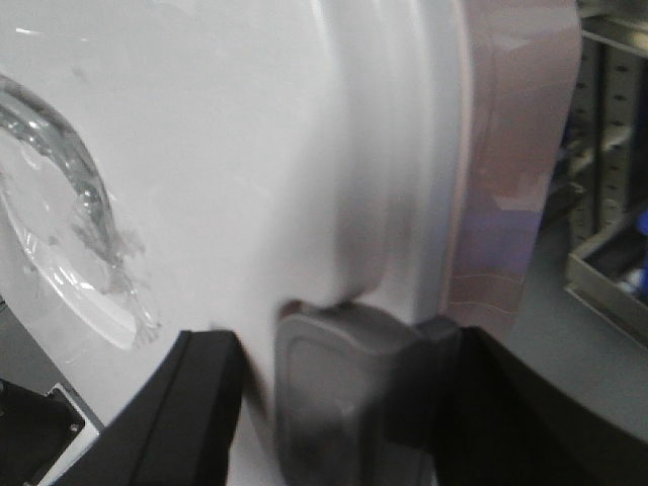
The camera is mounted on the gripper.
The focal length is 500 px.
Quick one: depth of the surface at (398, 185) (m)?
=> 0.082 m
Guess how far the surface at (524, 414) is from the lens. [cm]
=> 7.8 cm
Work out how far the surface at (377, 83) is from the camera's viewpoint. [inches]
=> 2.9 in
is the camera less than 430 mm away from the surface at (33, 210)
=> Yep
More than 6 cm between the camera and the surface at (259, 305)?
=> Yep
